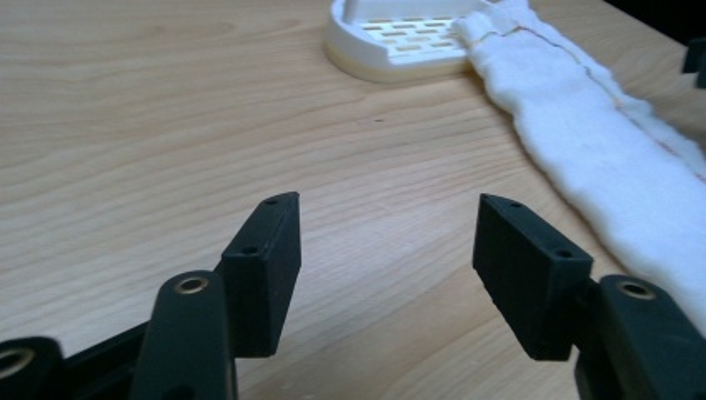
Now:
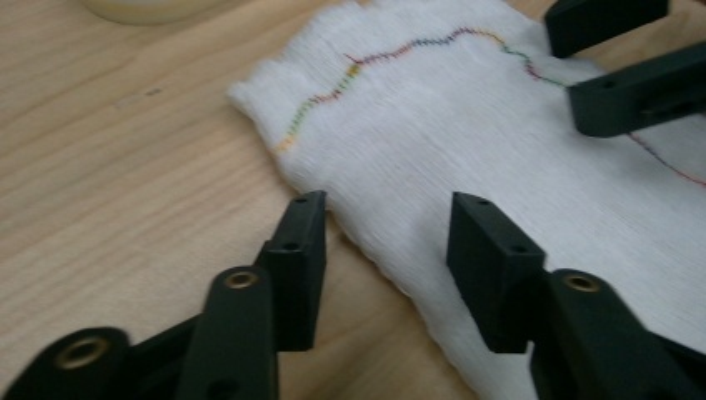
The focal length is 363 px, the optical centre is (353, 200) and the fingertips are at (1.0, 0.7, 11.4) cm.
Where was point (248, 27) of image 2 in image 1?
[432, 98]
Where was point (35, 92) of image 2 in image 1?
[308, 102]
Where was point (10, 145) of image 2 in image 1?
[297, 128]
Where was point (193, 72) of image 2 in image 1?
[402, 115]
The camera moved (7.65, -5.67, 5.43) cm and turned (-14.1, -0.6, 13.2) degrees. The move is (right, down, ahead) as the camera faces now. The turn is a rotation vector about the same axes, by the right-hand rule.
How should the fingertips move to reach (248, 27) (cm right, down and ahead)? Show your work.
In image 1: (432, 98)
Lens distortion: small
Without the rotation = (432, 98) rotated by (14.1, 0.6, -13.2) degrees = (406, -26)
Disparity in x = 406 - 248 = 158 px
Pixels from centre = 406 - 353 = 53 px
Depth = (focal length * move right - pixels from centre * move ahead) / disparity = (363 * 7.65 - 53 * 5.43) / 158 = (2776.95 - 287.79) / 158 = 2489.16 / 158 = 15.8 cm
Right of the camera = (x - centre x) * depth / focal length = (248 - 353) * 15.8 / 363 = -4.6 cm
Down from the camera = (y - centre y) * depth / focal length = (27 - 200) * 15.8 / 363 = -7.5 cm
From the fingertips = (right, down, depth) - fingertips = (-4.6, -7.5, 15.8) - (1.0, 0.7, 11.4) = (-5.6, -8.2, 4.4) cm
Would closing now pinch that exact spot? no
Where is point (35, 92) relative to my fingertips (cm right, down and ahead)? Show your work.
In image 1: (308, 102)
Lens distortion: small
Without the rotation = (308, 102) rotated by (14.1, 0.6, -13.2) degrees = (273, 13)
Disparity in x = 273 - 35 = 238 px
Pixels from centre = 273 - 353 = -80 px
Depth = (focal length * move right - pixels from centre * move ahead) / disparity = (363 * 7.65 - (-80) * 5.43) / 238 = (2776.95 - (-434.4)) / 238 = 3211.35 / 238 = 13.5 cm
Right of the camera: about -12.0 cm
Down from the camera: about -4.1 cm
From the fingertips = (right, down, depth) - fingertips = (-12.0, -4.1, 13.5) - (1.0, 0.7, 11.4) = (-13.0, -4.8, 2.1) cm
Would closing now pinch that exact spot? no
